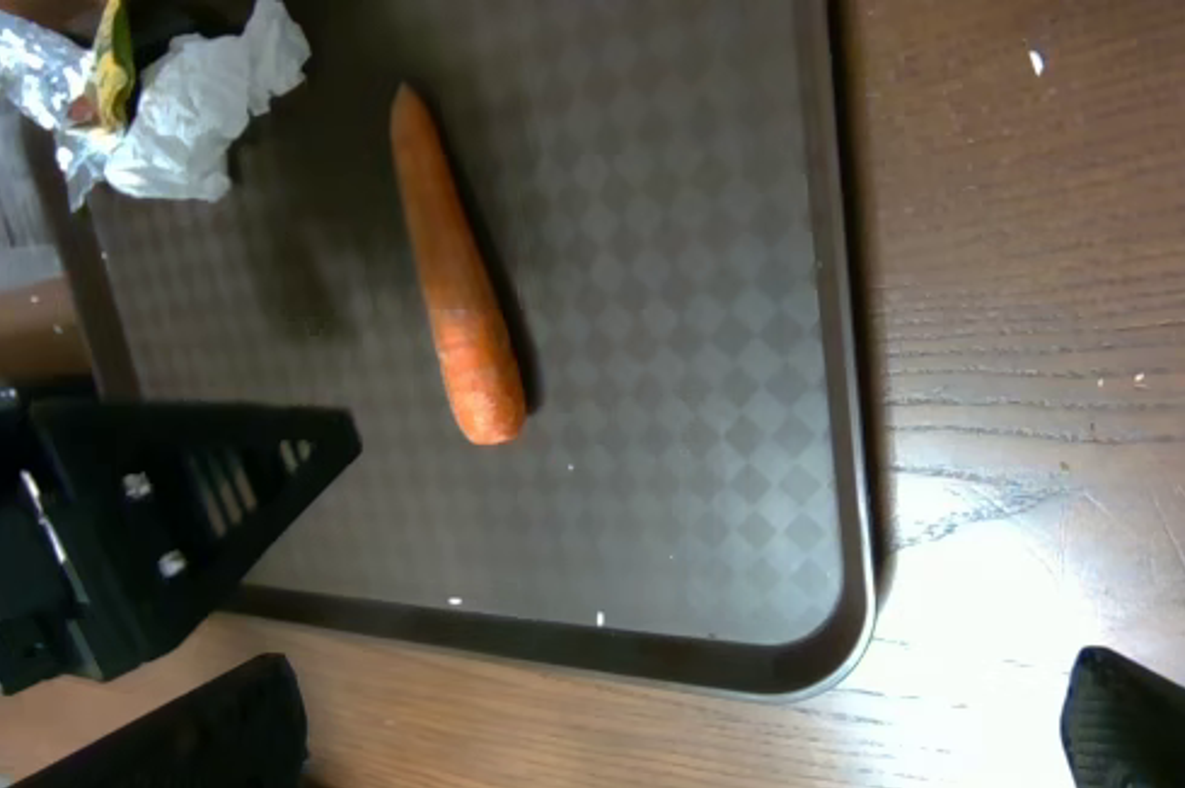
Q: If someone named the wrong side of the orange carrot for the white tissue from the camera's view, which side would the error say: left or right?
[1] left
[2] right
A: 2
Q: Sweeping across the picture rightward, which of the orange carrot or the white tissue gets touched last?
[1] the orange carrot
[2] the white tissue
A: 1
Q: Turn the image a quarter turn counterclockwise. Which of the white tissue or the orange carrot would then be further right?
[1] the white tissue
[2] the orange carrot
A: 2
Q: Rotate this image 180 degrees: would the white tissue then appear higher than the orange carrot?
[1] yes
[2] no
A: 2
